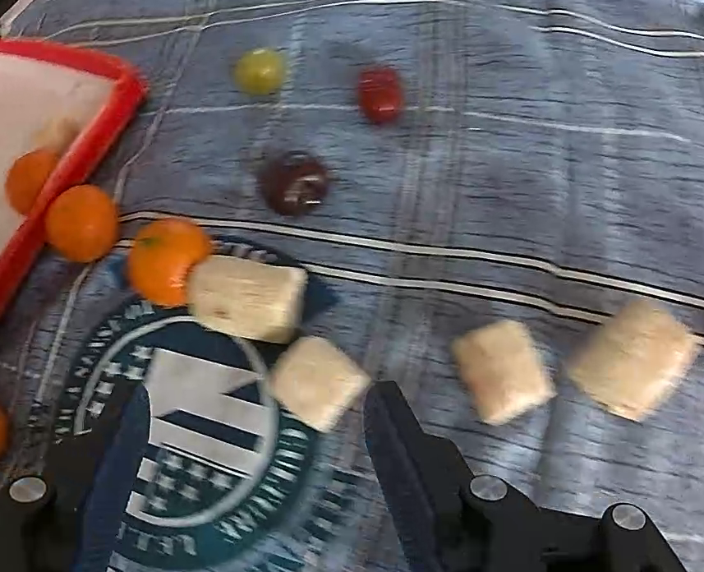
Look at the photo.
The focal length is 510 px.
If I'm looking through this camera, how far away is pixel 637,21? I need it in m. 0.220 metres
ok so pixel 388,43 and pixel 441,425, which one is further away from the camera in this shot pixel 388,43
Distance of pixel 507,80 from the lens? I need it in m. 0.215 metres
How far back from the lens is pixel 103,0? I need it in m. 0.301 metres
